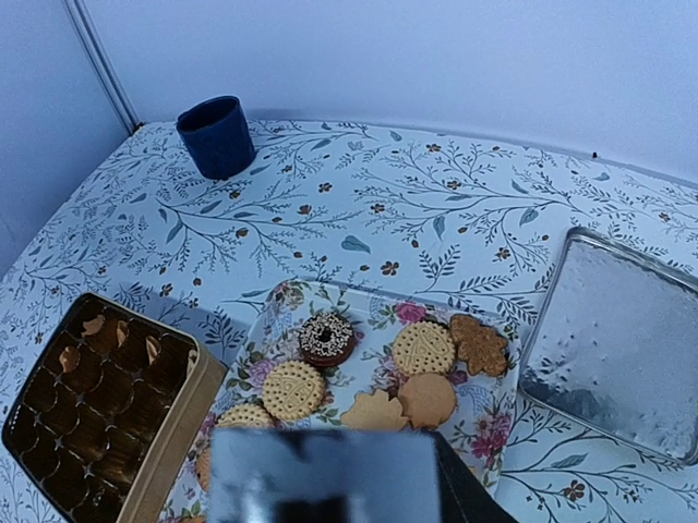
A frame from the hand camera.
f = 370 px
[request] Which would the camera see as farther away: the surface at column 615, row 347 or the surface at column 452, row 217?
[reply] The surface at column 452, row 217 sits farther back.
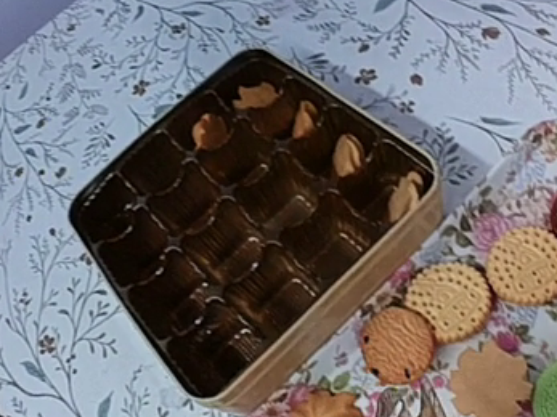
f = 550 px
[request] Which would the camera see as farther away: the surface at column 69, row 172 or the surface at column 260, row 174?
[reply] The surface at column 69, row 172 sits farther back.
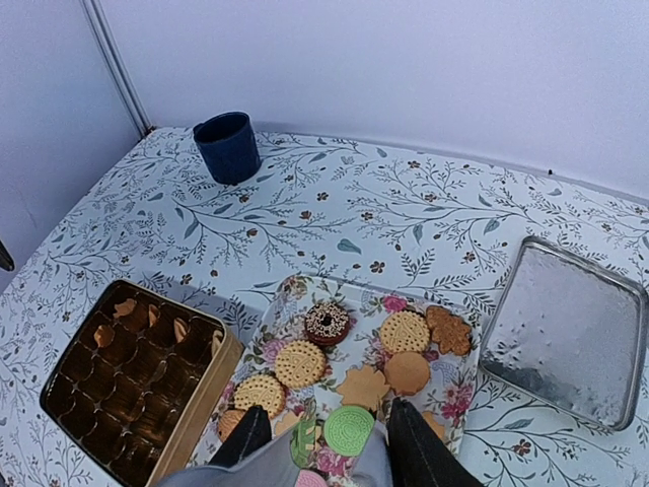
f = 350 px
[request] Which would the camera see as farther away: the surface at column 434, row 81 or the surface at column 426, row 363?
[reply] The surface at column 434, row 81 sits farther back.
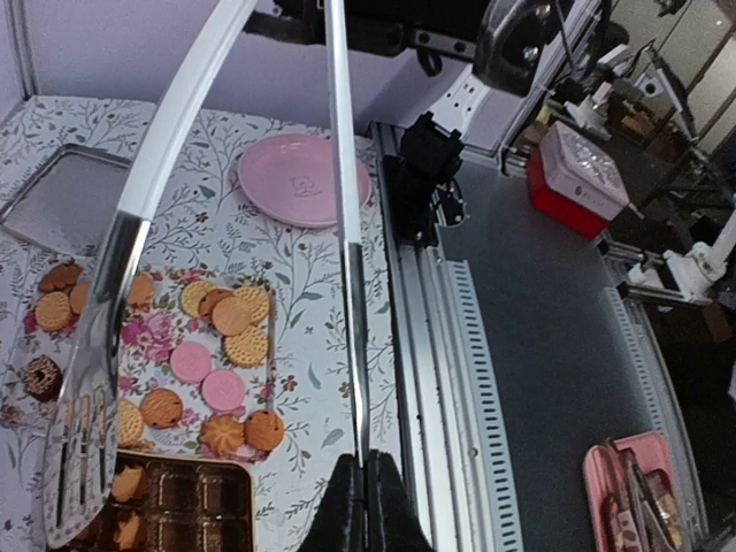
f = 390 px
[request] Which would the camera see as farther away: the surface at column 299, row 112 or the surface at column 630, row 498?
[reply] The surface at column 299, row 112 sits farther back.
